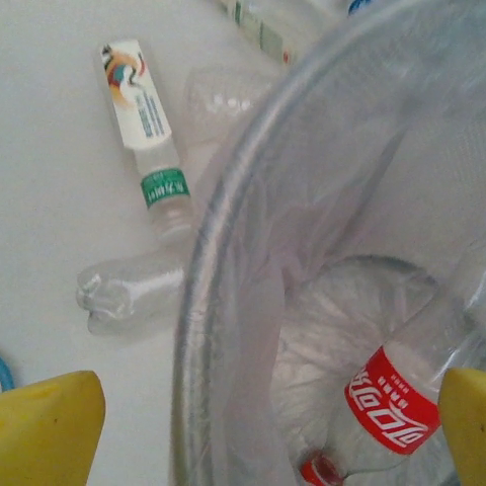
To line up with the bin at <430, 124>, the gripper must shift right.
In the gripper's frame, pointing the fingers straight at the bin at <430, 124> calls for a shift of 8.2 centimetres to the right and 3.9 centimetres up.
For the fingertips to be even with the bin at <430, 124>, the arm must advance 13.9 centimetres.
